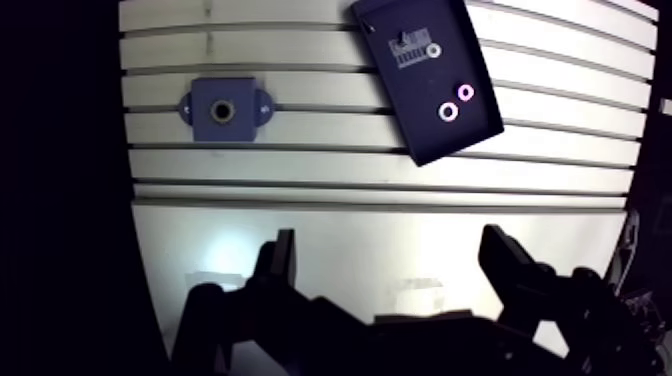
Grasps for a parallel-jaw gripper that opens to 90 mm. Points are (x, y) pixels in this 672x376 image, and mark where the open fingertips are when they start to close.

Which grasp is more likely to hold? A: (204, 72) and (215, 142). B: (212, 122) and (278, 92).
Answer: A

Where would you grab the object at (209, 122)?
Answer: [[257, 140], [258, 72]]

